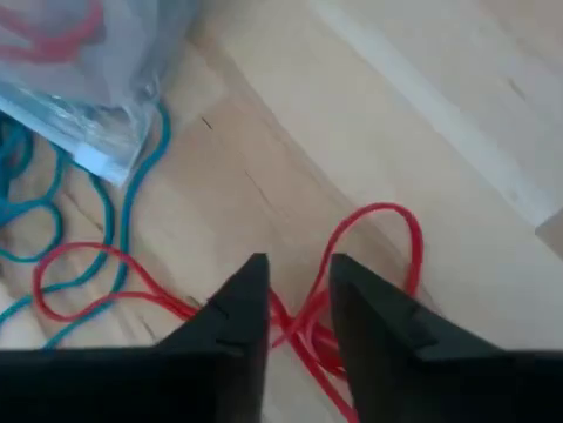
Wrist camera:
I'd like to know the distance between the point at (x=67, y=226) and the point at (x=161, y=44). In cm, please. Answer: Close to 8.6 cm.
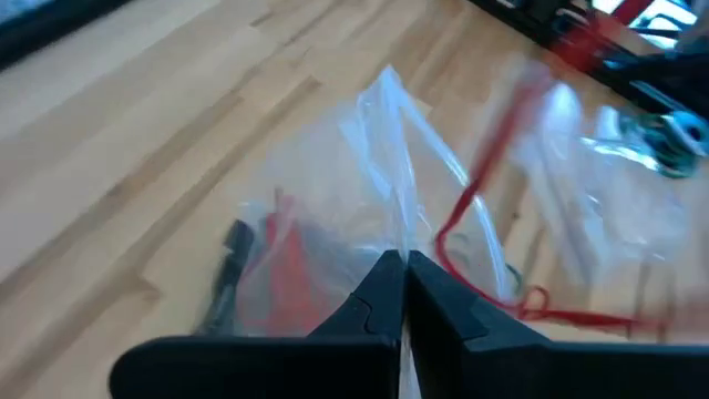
I'd like to know the distance between the point at (x=218, y=215) and the point at (x=62, y=44). In cm, please. Answer: Close to 21.5 cm.
